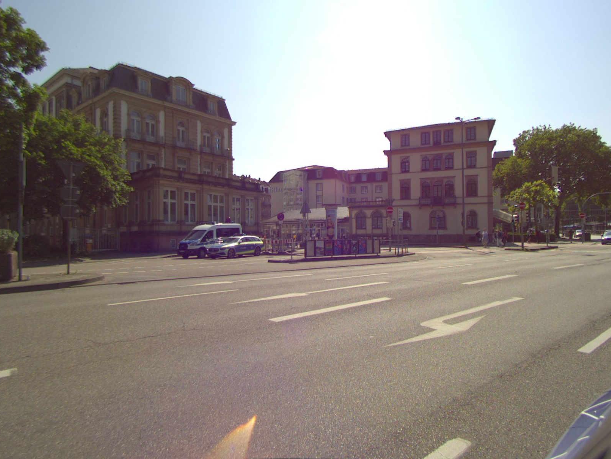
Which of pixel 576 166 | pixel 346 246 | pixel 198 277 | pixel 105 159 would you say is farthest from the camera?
pixel 576 166

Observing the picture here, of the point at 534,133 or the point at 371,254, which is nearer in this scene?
the point at 371,254

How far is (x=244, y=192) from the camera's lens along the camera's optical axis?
41.8 m

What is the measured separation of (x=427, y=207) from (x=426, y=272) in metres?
43.1

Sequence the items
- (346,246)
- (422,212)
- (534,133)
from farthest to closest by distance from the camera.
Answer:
(534,133)
(422,212)
(346,246)

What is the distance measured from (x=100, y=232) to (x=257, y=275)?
25.2 metres

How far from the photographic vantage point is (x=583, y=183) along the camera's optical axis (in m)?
62.9

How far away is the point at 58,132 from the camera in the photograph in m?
25.3

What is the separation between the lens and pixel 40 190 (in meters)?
22.3

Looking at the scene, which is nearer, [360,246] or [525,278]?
[525,278]

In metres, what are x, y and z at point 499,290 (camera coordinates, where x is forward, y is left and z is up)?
(8.91, -4.44, -1.34)

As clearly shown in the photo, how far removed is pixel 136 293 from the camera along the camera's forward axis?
8857 mm

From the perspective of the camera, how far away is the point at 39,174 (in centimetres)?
2310

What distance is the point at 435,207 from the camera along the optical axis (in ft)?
176

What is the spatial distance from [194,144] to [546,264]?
37311mm

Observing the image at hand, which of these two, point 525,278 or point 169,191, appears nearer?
point 525,278

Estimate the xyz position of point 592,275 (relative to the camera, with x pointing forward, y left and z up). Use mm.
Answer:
(11601, -8462, -1304)

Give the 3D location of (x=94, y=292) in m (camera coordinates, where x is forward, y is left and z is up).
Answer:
(9.04, 5.15, -1.49)

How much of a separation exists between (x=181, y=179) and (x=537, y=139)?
62.4 meters

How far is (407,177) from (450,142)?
23.9 feet

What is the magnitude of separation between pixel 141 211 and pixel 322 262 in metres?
22.0

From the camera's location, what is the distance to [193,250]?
26160mm

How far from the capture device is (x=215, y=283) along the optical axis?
35.3 feet
